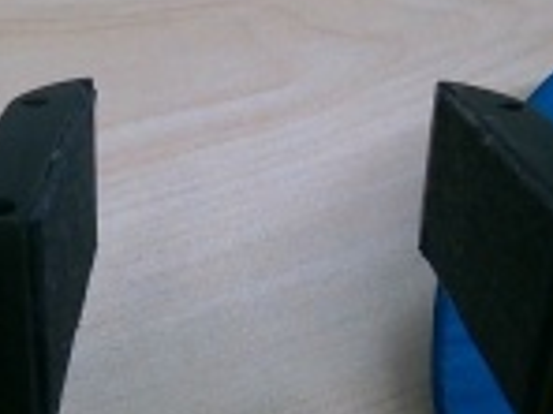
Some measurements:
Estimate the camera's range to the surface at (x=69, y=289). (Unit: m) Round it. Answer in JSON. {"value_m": 0.09}
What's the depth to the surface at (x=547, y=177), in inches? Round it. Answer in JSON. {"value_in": 3}
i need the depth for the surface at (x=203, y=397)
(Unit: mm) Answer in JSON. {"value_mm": 144}
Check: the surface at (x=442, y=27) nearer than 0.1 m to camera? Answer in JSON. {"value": false}
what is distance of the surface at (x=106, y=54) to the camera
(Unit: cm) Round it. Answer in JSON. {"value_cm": 18}
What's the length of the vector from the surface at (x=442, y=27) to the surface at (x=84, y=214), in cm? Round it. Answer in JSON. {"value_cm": 13}
